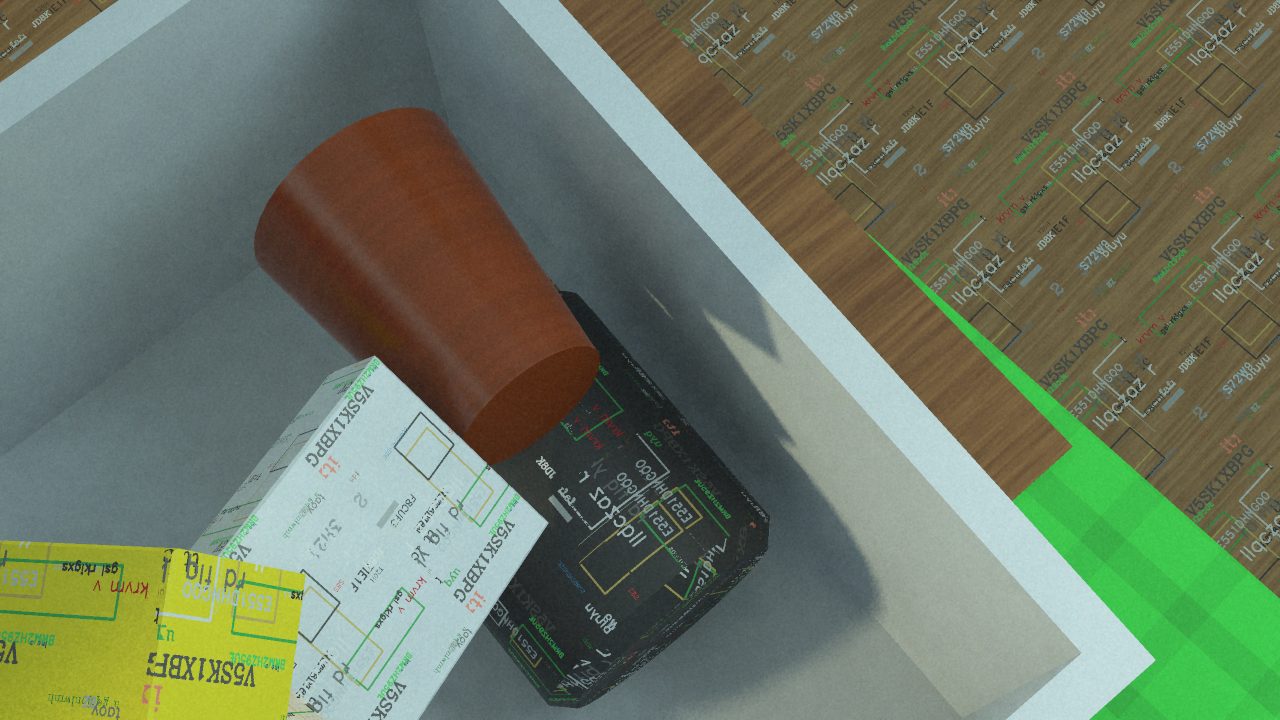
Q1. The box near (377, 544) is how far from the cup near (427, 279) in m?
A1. Roughly 0.072 metres.

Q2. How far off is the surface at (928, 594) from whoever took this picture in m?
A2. The surface at (928, 594) sits about 0.495 metres away.

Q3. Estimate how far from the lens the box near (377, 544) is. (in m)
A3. Estimated at 0.435 metres.

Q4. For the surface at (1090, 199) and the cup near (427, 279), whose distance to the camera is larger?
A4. The surface at (1090, 199), it's more distant.

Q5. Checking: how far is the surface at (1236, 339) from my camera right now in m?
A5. About 1.501 metres from the camera.

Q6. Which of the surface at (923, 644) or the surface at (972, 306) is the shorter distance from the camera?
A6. Closer: the surface at (923, 644)

